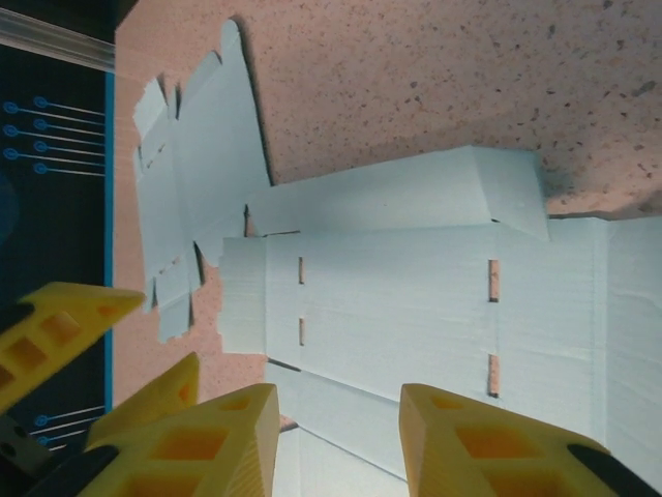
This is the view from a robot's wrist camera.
I'm trying to tell which is farther from the camera, pixel (89, 262) or the box blank located at (414, 280).

pixel (89, 262)

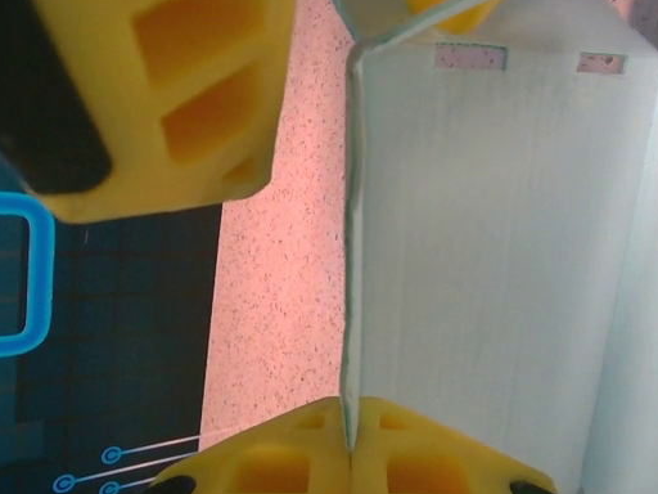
I'm trying to tell which is farther from the camera, pixel (157, 435) or pixel (280, 490).

pixel (157, 435)

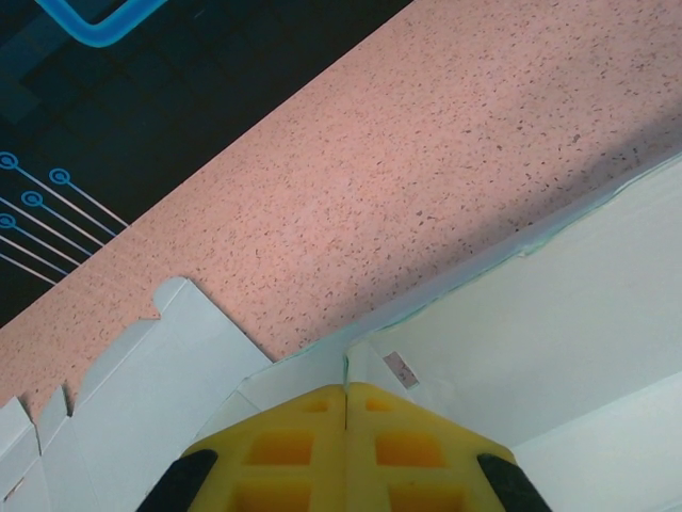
I'm trying to tell which is farther from the camera, pixel (53, 275) or the paper box located at (575, 309).

pixel (53, 275)

